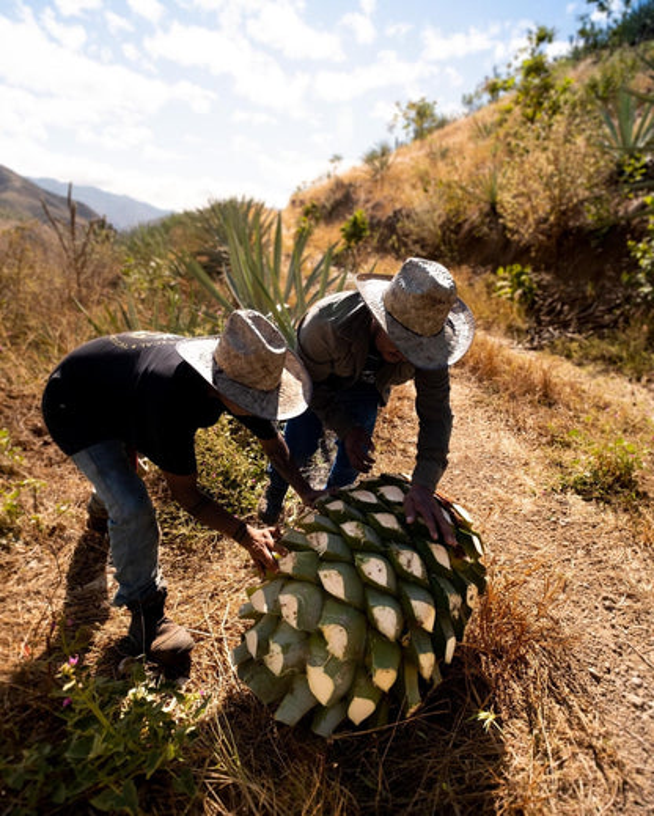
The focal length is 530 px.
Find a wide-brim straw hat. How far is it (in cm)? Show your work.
Location: (252, 367)
Edges: (183, 340), (307, 403)
Apparent size = √((307 − 183)² + (403 − 340)²) = 139 px
Real size ≈ 36.0 cm
Depth = focal length × real size ÷ apparent size = 530 × 36.0 ÷ 139 = 137.3 cm
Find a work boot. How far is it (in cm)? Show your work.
Location: (157, 632)
Edges: (139, 601), (176, 665)
Apparent size = √((176 − 139)² + (665 − 601)²) = 74 px
Real size ≈ 22.0 cm
Depth = focal length × real size ÷ apparent size = 530 × 22.0 ÷ 74 = 157.6 cm
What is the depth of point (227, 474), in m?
2.305
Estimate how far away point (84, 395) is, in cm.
158.5
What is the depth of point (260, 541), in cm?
151.8
